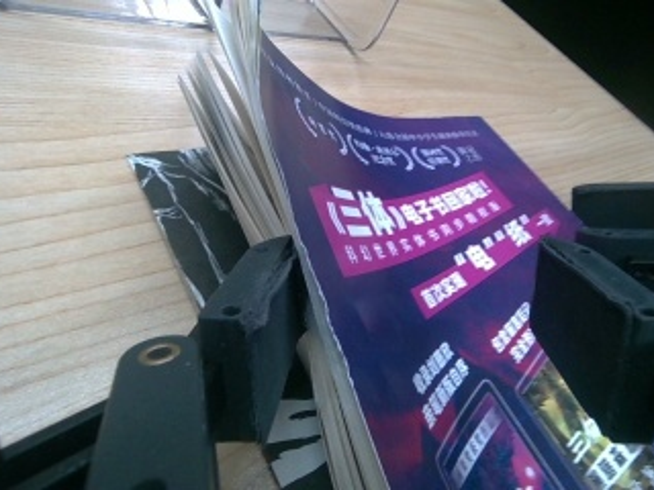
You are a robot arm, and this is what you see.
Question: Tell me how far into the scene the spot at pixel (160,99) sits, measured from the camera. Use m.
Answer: Approximately 0.172 m.

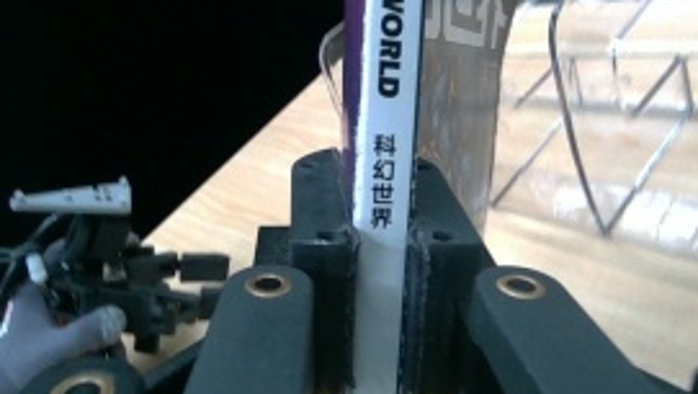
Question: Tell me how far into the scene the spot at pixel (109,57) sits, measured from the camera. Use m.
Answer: Approximately 1.353 m.

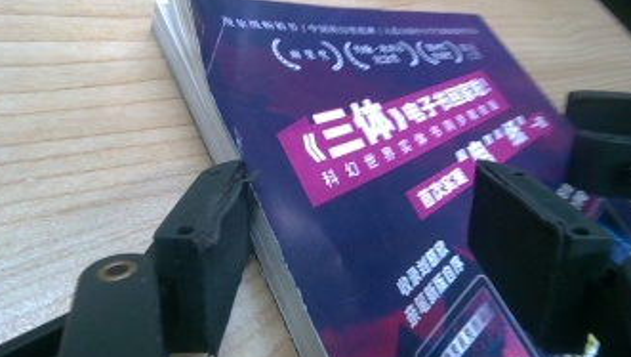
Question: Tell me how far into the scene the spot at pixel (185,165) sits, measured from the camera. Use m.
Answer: Approximately 0.114 m.

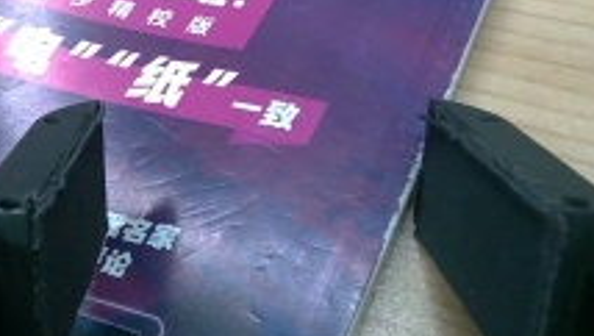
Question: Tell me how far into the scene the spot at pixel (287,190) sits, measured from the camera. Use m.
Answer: Approximately 0.108 m.

